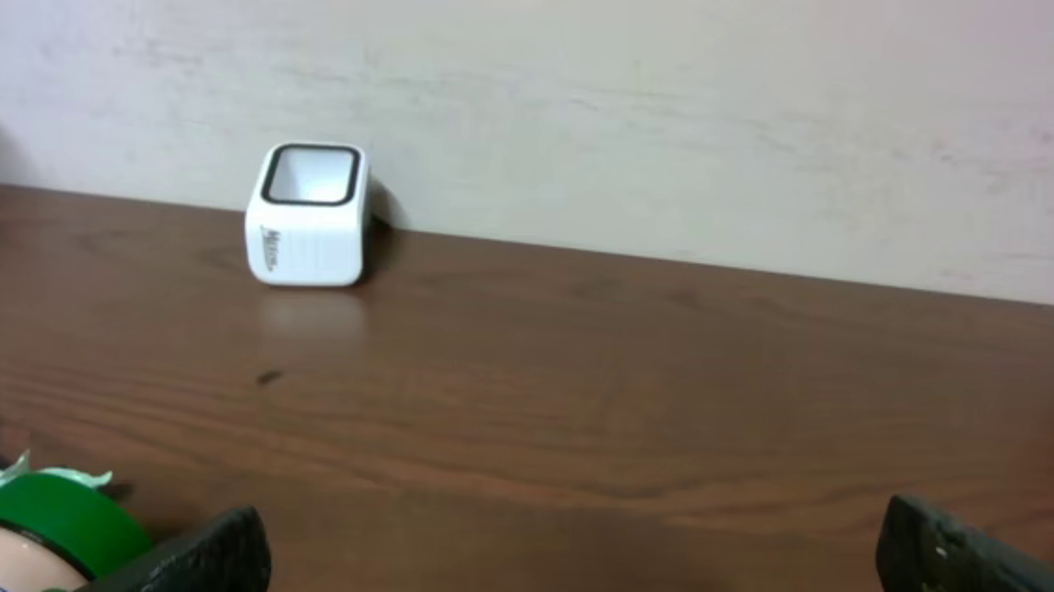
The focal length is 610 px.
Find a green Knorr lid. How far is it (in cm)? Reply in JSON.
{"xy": [42, 505], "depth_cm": 21.3}
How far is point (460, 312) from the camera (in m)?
0.481
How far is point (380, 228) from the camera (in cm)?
60.8
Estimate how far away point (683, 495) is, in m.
0.336
